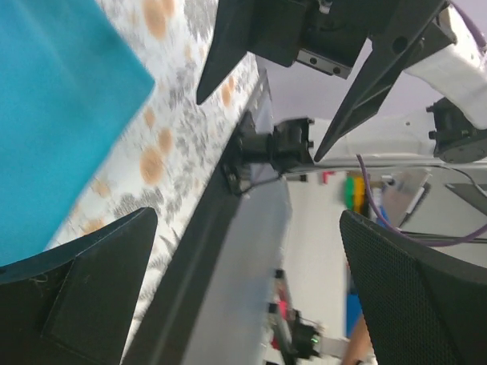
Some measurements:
Would the teal cloth @ (74, 84) remain out ahead of the end effector after it moves 30 cm forward? (Y/N) Answer: N
how much left or right till im lined up with the teal cloth @ (74, 84)
Give it in cm. No need to be exact. Answer: 13 cm left
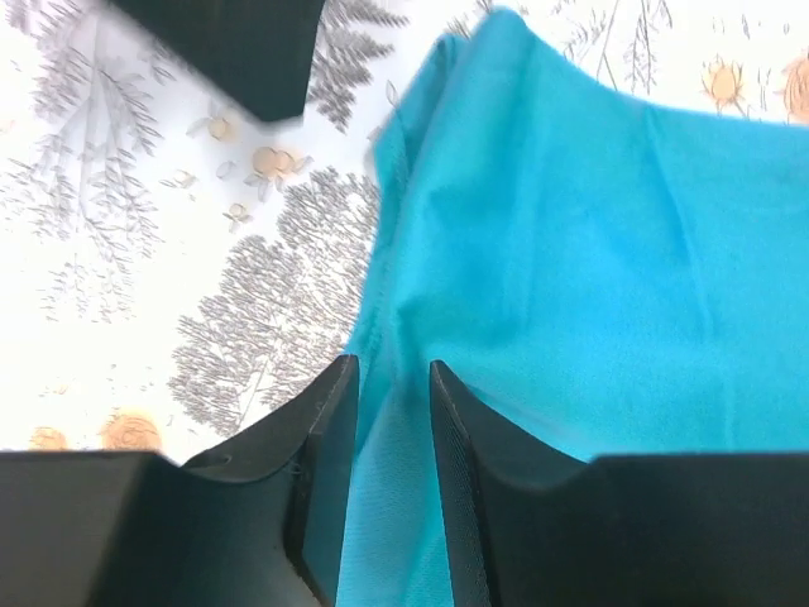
Would the teal cloth @ (590, 247) remain out ahead of the end effector after it moves 3.1 cm forward? (Y/N) Answer: Y
how much left or right till im lined up with the teal cloth @ (590, 247)
Give it in cm. No need to be exact. Answer: 7 cm right
